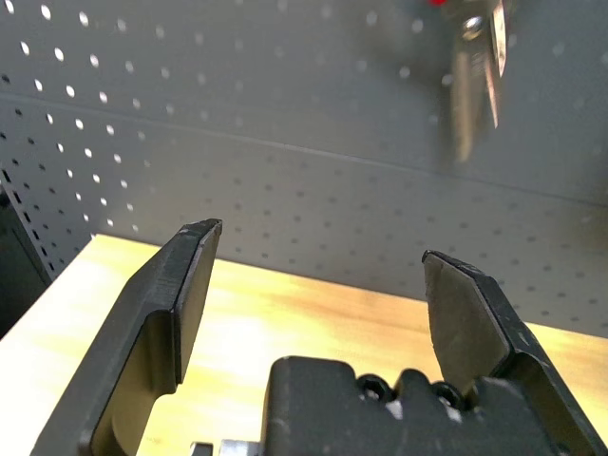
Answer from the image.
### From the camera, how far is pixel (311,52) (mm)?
about 206 mm

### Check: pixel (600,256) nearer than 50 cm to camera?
yes

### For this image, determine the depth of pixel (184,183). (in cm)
about 28.3 cm

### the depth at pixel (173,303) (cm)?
about 7.8 cm

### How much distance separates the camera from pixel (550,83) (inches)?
about 7.6 in

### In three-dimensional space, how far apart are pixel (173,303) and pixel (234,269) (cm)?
about 25.9 cm

